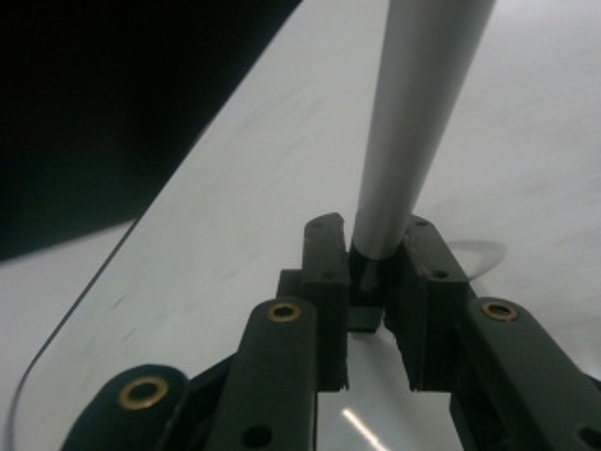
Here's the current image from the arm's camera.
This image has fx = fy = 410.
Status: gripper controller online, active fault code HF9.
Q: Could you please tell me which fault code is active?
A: The active fault code is HF9.
Q: How far off is the spot at pixel (277, 126) from the spot at pixel (175, 265)? (Unit: inches) Leave out the unit.
A: 3.1
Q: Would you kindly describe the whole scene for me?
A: Two dark gripper fingers with brass-coloured rings at their joints reach in from the bottom, with a pale cylindrical rod between their tips. Beneath them is a whitish surface with faint grey streaks and a bright reflection. The upper left corner is filled by a very dark area.
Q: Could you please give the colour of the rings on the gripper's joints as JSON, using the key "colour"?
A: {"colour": "brass"}
Q: Tell me the distance from the camera to the point at (590, 188). (Unit: inches) Leave out the unit.
A: 3.9
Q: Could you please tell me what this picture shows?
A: A dark robotic gripper is holding or closing around a pale cylindrical rod above a light, faintly streaked surface.
